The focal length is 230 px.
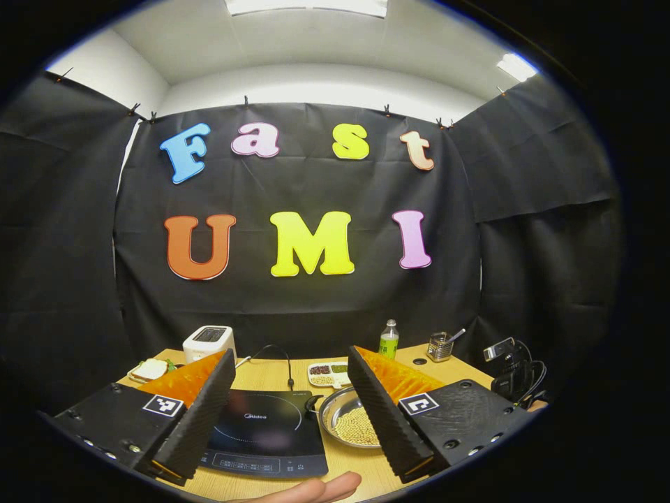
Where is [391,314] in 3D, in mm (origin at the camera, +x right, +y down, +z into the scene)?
(253, 303, 908)

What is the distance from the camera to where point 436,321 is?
90.5 centimetres

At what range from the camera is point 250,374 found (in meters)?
0.580

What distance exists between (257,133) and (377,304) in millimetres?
1029

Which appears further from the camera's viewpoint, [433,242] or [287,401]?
[433,242]

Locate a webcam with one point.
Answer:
[500,348]

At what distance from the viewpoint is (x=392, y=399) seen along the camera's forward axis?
7.5cm

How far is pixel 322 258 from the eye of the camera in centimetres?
89.3

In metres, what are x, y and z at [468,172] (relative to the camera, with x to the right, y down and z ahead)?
(0.768, -0.490, 1.012)

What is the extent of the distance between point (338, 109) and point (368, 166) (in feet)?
1.403

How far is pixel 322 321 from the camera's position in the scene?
86.3 centimetres

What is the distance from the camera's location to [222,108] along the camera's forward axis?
2.683ft

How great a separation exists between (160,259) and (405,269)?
1.035m

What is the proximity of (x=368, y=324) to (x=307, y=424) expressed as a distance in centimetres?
61.7

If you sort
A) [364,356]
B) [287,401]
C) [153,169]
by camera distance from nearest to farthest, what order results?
[364,356] < [287,401] < [153,169]

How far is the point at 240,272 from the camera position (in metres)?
0.798

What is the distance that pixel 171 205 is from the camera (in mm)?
729

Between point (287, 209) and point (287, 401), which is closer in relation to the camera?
point (287, 401)
